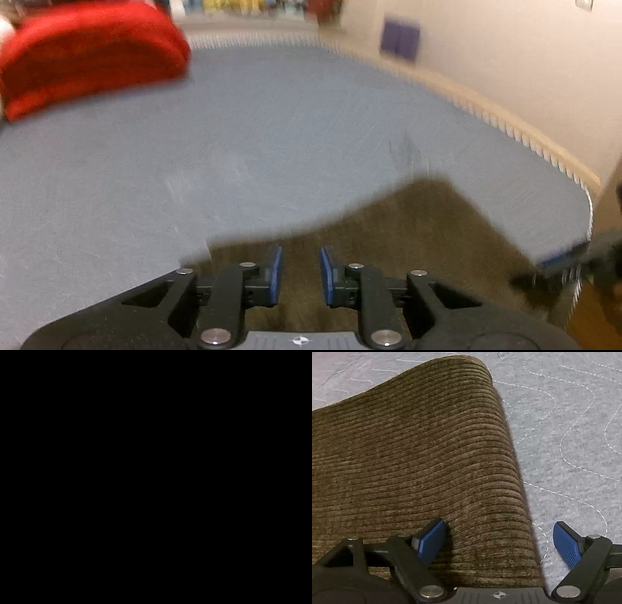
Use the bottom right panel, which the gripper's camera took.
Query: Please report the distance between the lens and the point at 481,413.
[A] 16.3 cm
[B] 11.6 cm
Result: A
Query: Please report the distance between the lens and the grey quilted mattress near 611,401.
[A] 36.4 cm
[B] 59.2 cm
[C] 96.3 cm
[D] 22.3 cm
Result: D
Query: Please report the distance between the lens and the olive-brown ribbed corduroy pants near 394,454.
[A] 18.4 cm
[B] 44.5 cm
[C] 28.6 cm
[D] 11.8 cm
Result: A
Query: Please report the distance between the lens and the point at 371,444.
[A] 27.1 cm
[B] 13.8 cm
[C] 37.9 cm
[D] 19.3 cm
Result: D
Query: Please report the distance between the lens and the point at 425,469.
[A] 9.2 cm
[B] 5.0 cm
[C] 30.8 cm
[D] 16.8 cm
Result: D
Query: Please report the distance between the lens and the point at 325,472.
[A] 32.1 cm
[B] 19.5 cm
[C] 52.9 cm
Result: B
